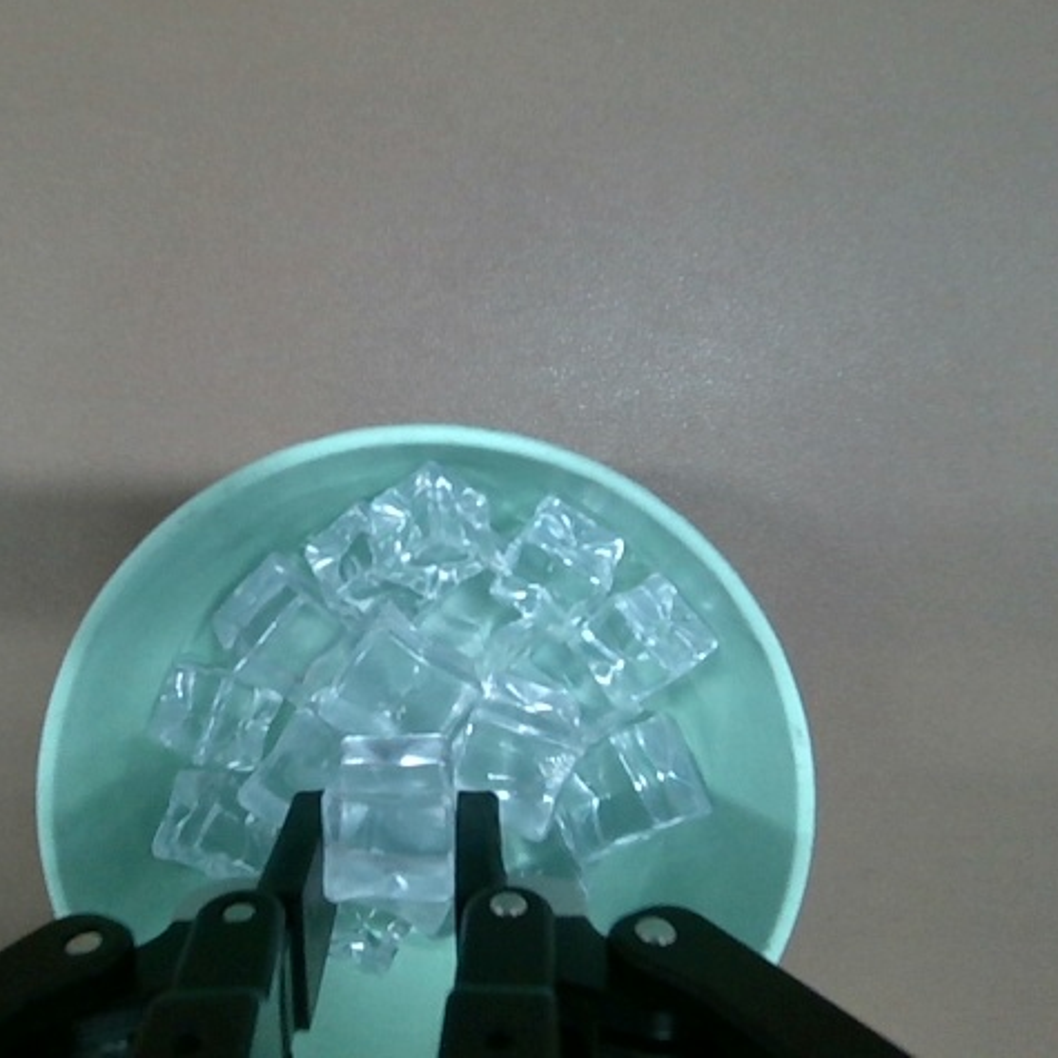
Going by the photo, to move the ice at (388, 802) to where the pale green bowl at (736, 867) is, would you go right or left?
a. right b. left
a
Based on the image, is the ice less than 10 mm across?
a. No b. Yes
a
